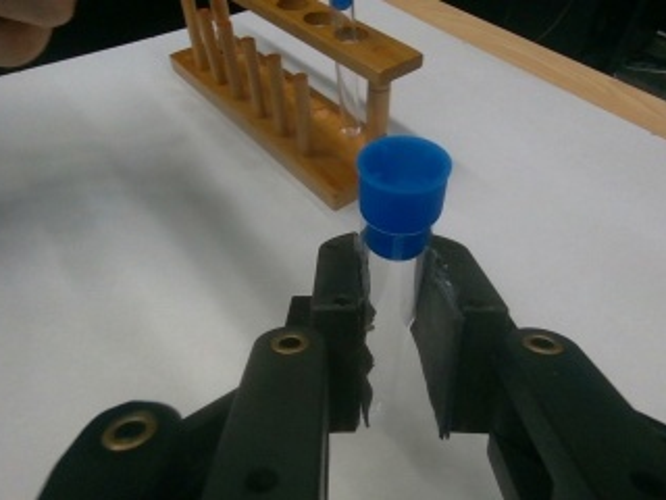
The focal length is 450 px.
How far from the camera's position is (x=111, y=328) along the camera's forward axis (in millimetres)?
240

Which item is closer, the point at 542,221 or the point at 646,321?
the point at 646,321

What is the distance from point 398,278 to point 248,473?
4.3cm

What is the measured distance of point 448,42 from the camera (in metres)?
0.451

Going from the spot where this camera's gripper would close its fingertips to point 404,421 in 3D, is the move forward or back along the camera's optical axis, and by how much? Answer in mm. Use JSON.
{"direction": "forward", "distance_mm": 93}

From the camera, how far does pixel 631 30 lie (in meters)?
1.365

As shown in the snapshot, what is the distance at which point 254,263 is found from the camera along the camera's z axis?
0.267 metres

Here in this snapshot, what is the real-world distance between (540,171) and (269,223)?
195 millimetres

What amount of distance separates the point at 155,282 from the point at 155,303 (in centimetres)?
1.5

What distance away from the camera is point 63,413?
0.688ft

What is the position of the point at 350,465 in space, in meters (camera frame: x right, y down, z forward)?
(0.008, 0.092, 0.193)

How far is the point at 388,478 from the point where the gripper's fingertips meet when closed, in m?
0.119

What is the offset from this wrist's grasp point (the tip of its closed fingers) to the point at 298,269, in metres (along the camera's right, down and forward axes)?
(-0.031, 0.005, 0.152)

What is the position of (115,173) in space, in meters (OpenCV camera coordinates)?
(-0.153, -0.054, 0.321)

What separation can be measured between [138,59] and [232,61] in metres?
0.145

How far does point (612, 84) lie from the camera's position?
436mm

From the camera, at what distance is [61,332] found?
23.8 cm

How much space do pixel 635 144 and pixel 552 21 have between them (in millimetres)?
1220

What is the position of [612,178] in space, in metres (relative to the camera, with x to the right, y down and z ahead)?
(0.199, -0.051, 0.314)

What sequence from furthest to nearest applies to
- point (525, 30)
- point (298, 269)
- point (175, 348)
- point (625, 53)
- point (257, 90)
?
point (625, 53), point (525, 30), point (257, 90), point (298, 269), point (175, 348)

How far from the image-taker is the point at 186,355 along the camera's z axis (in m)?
0.229

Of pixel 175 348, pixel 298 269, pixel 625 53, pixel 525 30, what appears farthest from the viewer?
pixel 625 53

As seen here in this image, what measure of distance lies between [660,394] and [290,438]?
0.760 ft

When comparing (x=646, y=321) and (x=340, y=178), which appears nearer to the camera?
(x=646, y=321)

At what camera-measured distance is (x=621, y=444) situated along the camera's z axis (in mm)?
48

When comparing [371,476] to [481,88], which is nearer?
[371,476]

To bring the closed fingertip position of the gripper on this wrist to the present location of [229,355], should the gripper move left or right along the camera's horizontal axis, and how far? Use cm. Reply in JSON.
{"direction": "left", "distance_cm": 6.3}
